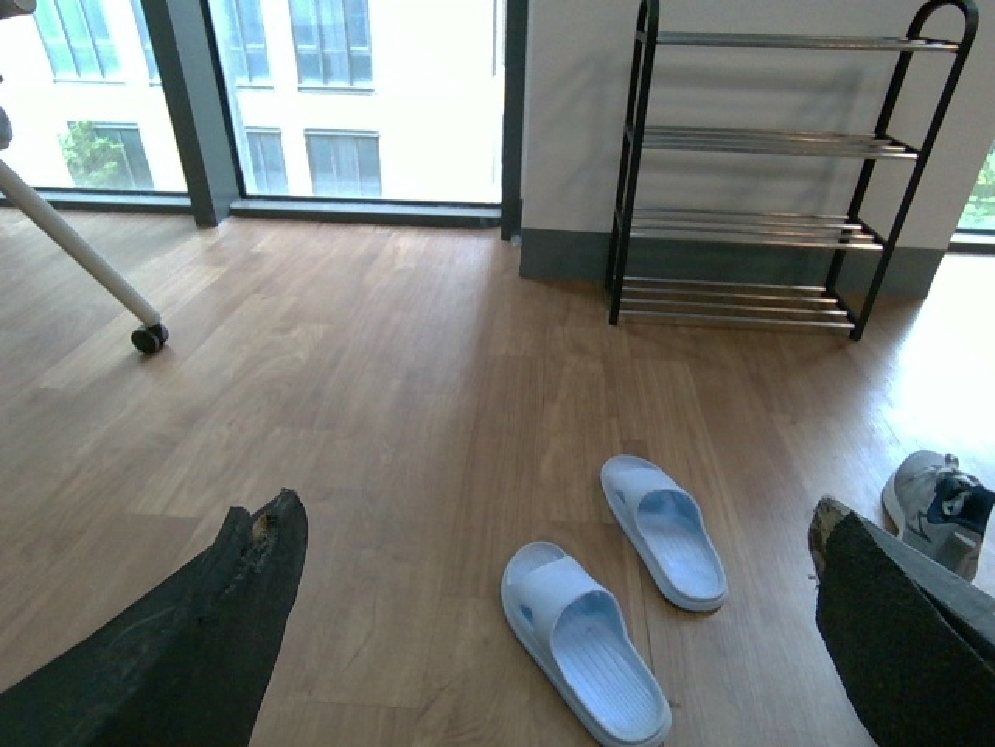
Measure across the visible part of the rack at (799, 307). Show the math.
Physical size ≈ 51.6 cm
Opposite edges: (623, 151), (924, 171)
Apparent size = √((924 - 623)² + (171 - 151)²) = 302 px
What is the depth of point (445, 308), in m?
1.304
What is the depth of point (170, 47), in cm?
163.0
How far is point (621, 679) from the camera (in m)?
0.587
